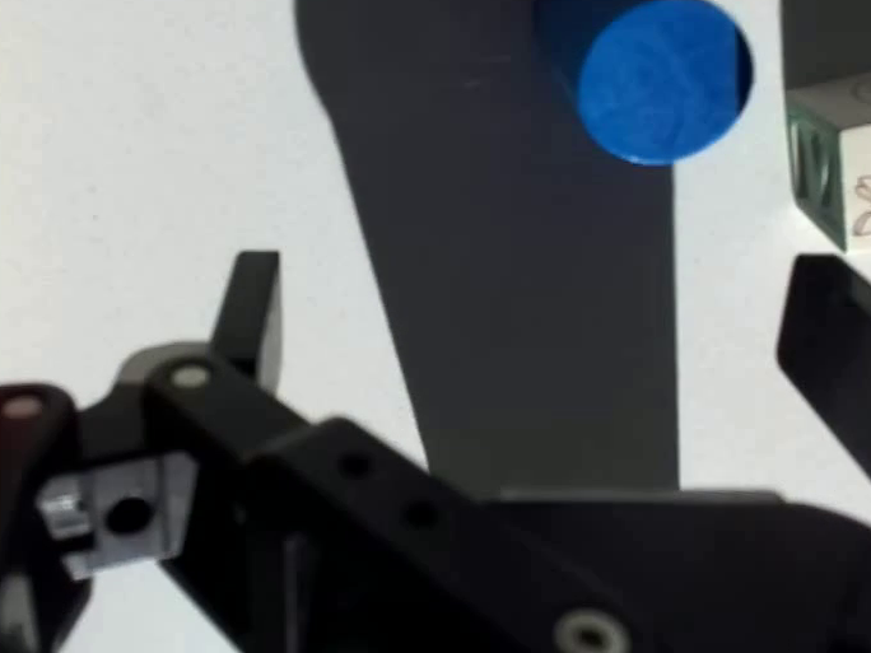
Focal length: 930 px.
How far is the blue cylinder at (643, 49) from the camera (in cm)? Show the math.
Actual span ≈ 2.7 cm
Edge pixels: (568, 91), (718, 8)
Apparent span = √((718 − 568)² + (91 − 8)²) = 171 px
Distance = focal length × actual span ÷ apparent span = 930 × 2.7 ÷ 171 = 14.7 cm
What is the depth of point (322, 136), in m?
0.23
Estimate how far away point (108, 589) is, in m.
0.28
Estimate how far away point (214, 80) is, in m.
0.22
